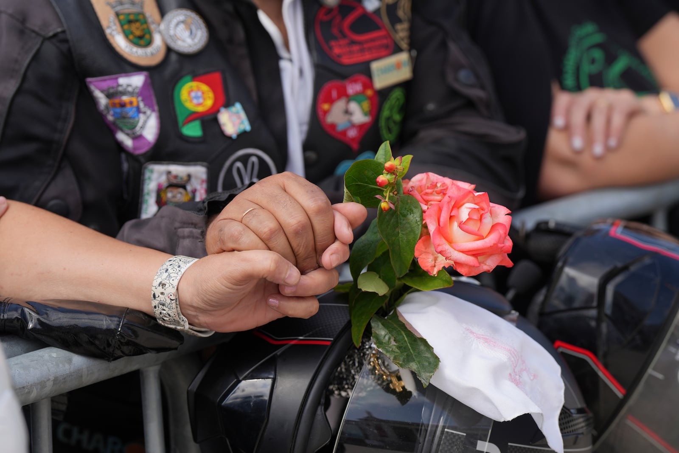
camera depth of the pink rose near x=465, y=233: 55.6 cm
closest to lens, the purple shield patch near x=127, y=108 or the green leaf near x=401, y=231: the green leaf
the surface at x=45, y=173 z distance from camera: 72.1 cm
